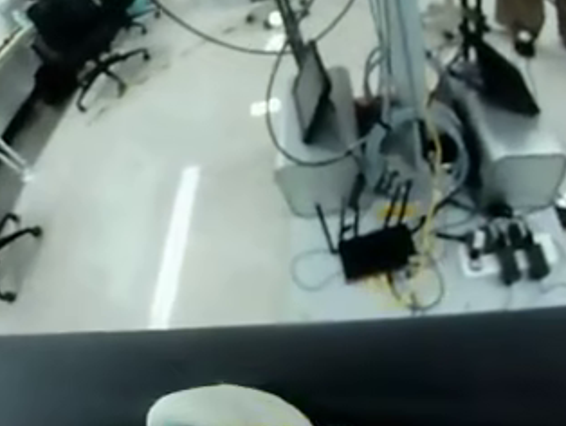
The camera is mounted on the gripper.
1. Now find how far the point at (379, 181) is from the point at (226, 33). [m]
1.91
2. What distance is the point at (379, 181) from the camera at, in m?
1.01
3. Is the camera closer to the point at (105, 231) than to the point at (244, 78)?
Yep
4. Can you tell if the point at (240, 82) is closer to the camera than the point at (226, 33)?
Yep
